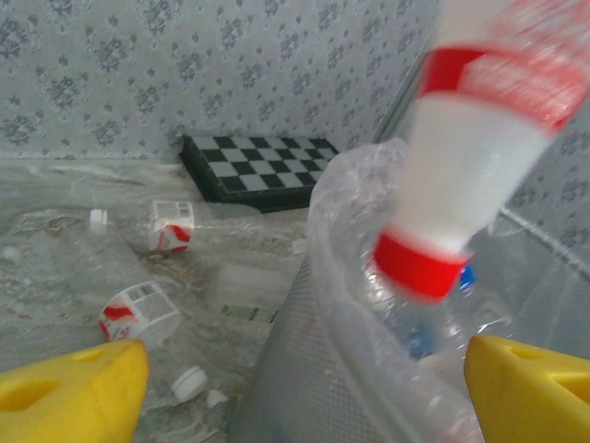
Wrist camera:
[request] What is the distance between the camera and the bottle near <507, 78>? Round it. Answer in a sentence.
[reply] The bottle near <507, 78> has a depth from the camera of 9 centimeters.
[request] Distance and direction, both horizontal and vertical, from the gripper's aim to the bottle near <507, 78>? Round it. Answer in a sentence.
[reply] Centering the claw on the bottle near <507, 78> means moving it 5 centimeters right and 7 centimeters up.
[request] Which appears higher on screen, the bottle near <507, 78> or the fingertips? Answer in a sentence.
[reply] The bottle near <507, 78> is higher in the photo.
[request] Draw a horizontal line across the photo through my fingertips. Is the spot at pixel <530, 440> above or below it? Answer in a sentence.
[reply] The spot at pixel <530, 440> appears below the fingertips in the photo.
